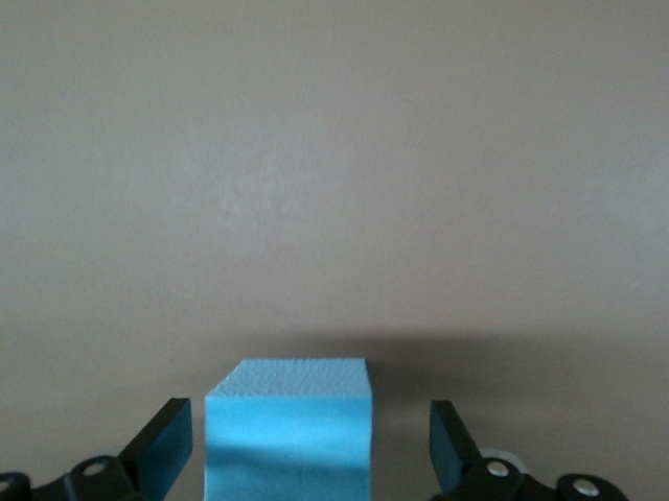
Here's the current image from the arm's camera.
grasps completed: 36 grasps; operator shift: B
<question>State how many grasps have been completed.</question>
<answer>36 grasps have been completed.</answer>
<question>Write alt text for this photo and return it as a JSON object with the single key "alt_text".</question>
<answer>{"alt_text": "A light blue foam-like block between two black gripper fingers, against a plain greyish-beige surface."}</answer>
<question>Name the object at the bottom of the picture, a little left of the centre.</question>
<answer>It is a bright blue block that looks like foam.</answer>
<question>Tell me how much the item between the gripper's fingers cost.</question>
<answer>Can't tell its price from the photo.</answer>
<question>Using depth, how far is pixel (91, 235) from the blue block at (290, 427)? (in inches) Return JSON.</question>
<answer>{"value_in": 5.2}</answer>
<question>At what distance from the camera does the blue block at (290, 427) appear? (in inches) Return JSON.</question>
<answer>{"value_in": 5.1}</answer>
